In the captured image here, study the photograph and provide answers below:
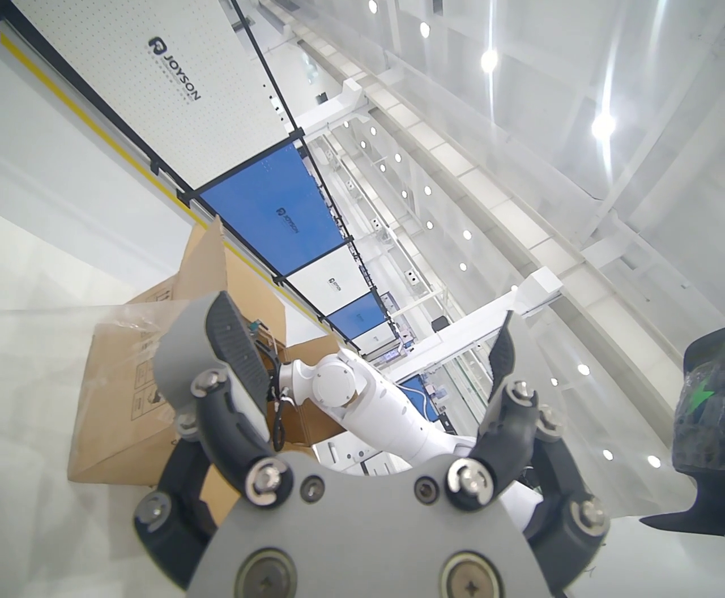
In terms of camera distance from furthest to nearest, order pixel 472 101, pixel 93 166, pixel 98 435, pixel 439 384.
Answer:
pixel 439 384 → pixel 472 101 → pixel 93 166 → pixel 98 435

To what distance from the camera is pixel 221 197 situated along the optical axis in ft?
7.938

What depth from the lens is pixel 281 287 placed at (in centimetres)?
355.9

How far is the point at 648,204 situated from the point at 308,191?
542.2 cm

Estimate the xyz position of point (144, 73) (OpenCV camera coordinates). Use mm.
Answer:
(-1427, -1423, 1561)

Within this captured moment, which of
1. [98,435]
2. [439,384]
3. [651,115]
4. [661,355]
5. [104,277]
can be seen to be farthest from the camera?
[439,384]

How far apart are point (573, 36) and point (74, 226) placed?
6264mm

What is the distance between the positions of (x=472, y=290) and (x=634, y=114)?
5115 mm

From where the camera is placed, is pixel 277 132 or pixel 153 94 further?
pixel 277 132

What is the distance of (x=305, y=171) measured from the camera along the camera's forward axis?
8.486 ft

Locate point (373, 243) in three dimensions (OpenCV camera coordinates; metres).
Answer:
(0.129, -1.625, 7.925)

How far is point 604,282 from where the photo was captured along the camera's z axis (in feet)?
19.030

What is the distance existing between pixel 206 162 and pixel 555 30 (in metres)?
5.512

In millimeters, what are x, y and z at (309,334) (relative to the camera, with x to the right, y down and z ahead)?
(-824, 486, 3744)

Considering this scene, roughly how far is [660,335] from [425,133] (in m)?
7.164

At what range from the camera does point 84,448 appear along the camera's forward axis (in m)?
0.288

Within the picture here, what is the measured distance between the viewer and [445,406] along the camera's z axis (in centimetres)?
762.2

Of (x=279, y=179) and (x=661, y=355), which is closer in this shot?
(x=279, y=179)

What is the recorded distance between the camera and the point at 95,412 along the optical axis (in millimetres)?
310

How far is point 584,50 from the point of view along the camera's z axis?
11.881 ft

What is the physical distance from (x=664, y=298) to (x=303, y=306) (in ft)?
22.473

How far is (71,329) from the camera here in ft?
1.177

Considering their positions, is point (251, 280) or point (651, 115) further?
point (651, 115)
